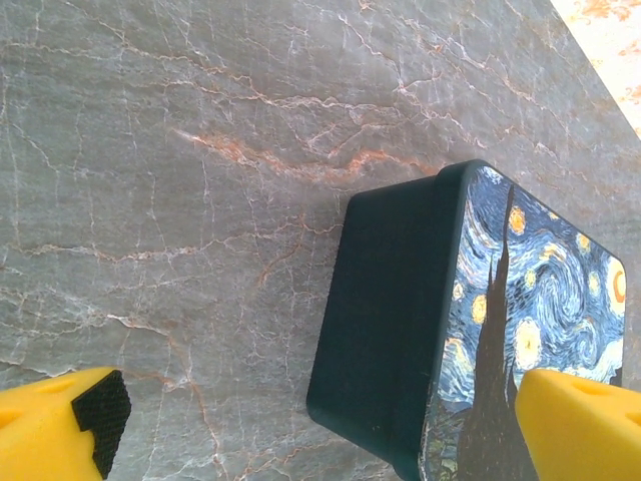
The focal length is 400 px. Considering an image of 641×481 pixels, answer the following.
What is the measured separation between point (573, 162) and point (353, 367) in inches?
13.69

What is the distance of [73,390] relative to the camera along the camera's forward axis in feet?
0.254

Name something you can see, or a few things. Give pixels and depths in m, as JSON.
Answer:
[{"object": "starry box", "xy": [393, 319], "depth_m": 0.161}]

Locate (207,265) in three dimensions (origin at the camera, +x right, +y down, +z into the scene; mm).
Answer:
(-46, 10, 170)

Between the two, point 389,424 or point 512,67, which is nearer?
point 389,424

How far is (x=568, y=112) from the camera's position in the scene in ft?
1.268

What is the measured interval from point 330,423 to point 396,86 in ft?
0.642

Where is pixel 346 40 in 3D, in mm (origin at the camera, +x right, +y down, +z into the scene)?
(17, -114, 223)

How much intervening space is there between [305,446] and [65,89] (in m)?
0.185

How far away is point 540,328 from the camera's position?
0.593ft

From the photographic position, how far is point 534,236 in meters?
0.181

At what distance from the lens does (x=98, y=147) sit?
0.485 feet

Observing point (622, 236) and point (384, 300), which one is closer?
point (384, 300)

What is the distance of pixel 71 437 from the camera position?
74 millimetres

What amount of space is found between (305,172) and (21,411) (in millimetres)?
154

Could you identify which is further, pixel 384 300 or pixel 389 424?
pixel 384 300

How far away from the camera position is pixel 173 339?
0.523 ft

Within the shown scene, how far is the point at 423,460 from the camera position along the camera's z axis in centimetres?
13.2
